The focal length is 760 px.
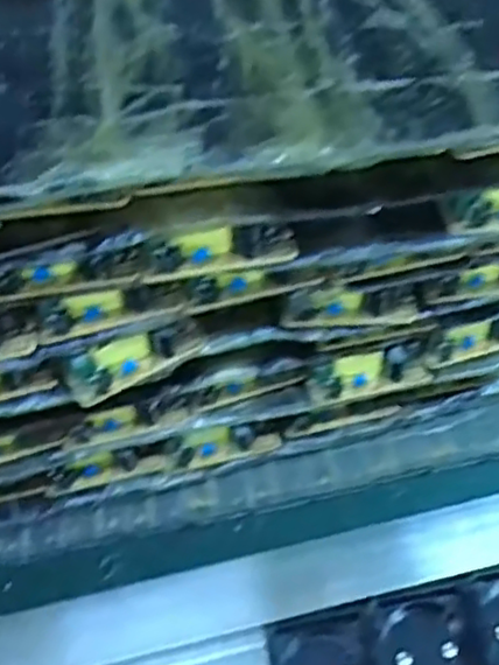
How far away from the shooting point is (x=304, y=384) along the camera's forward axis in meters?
0.41

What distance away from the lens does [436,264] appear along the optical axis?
1.157 ft

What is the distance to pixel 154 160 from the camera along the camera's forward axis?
26.8 centimetres

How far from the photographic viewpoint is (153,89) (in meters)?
0.29

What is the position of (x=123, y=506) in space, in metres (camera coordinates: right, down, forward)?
(-0.068, 0.093, 0.417)

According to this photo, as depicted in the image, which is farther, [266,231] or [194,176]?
[266,231]

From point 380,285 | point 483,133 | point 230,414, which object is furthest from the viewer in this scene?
point 230,414

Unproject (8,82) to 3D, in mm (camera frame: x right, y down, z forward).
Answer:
(-97, -100, 302)

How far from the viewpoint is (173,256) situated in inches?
12.11

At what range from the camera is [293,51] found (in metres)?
0.31

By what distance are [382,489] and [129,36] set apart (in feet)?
0.87

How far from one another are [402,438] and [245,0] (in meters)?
0.24

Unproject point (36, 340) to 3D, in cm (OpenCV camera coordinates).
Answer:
(-9.2, 0.3, 33.2)

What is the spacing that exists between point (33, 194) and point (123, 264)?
6.4 cm

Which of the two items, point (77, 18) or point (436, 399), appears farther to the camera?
point (436, 399)

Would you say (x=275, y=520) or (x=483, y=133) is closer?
(x=483, y=133)

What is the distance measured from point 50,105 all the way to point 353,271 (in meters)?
0.15

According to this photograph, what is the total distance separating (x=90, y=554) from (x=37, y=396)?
0.350 feet

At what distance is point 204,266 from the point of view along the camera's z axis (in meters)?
0.31

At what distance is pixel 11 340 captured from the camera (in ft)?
1.08

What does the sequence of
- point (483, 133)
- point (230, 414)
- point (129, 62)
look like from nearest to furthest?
point (483, 133), point (129, 62), point (230, 414)

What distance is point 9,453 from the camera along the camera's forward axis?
0.40 meters

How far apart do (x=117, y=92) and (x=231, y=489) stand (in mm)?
226
